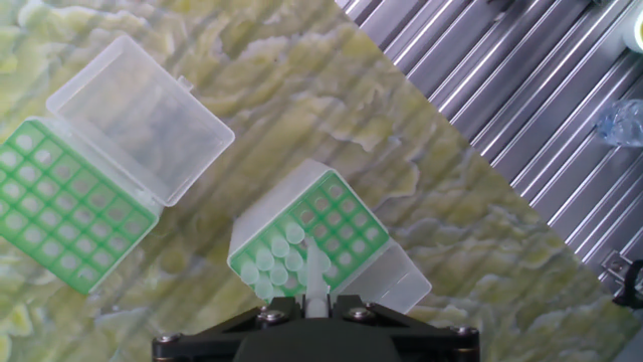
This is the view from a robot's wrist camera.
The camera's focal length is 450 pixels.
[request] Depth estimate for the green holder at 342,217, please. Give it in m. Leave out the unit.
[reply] 0.403
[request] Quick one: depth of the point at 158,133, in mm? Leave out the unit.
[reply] 489
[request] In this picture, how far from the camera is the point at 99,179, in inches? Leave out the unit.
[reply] 14.1
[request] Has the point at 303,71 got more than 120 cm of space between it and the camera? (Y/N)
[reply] N
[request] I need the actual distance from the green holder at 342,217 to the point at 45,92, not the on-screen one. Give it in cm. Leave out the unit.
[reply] 32.7
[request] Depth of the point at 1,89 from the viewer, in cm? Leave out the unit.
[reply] 45.4
